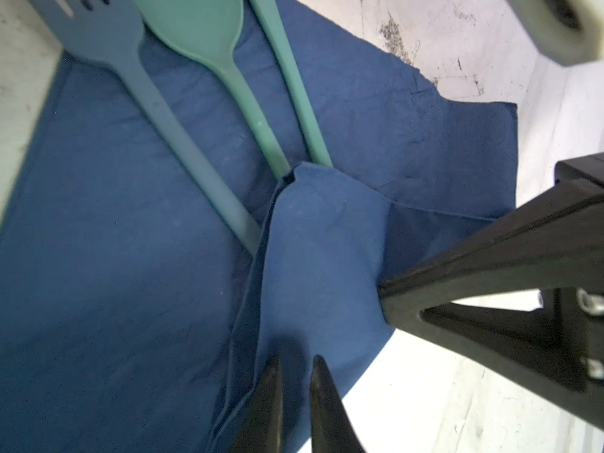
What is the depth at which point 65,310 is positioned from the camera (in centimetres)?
7.4

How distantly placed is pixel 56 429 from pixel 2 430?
11 mm

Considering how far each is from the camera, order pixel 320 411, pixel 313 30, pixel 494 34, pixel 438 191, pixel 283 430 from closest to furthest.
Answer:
pixel 320 411, pixel 283 430, pixel 313 30, pixel 438 191, pixel 494 34

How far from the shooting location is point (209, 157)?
93 millimetres

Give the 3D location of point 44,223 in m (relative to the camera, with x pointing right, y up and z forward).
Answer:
(-0.074, 0.001, 0.073)

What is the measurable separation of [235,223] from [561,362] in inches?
4.78

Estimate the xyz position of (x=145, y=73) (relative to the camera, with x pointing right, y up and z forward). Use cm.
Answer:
(-4.8, 4.4, 7.8)

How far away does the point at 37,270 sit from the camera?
7.2 centimetres

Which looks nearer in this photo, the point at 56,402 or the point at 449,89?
the point at 56,402

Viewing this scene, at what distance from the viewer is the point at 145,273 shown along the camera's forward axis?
8.2cm

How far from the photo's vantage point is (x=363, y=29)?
132mm

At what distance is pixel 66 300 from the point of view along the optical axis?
0.243ft

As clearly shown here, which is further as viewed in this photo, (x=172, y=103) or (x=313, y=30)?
(x=313, y=30)

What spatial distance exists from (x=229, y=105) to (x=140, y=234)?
53 mm

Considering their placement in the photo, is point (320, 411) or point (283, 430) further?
point (283, 430)

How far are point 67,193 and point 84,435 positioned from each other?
6.5cm

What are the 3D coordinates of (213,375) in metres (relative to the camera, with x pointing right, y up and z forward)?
(-0.030, -0.047, 0.088)

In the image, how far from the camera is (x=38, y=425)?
0.070 m

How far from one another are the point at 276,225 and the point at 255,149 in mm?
29

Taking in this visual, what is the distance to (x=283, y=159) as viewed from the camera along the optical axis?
0.328 feet

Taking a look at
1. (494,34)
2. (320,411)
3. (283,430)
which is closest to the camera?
(320,411)

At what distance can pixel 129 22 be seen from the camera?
7.5 cm

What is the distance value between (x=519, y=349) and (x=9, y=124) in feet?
0.582
